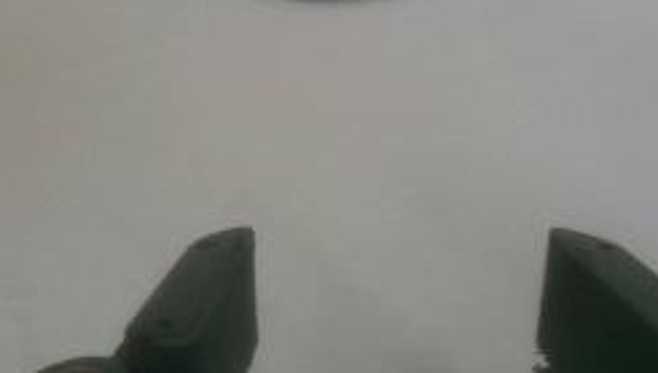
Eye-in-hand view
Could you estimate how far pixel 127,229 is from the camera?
0.167 metres
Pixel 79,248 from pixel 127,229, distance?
0.014 metres
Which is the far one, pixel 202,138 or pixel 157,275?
Pixel 202,138
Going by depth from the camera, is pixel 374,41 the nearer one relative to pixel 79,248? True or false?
False
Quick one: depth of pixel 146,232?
0.166 metres
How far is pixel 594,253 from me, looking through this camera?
0.086 metres
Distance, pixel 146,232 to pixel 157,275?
0.016 metres
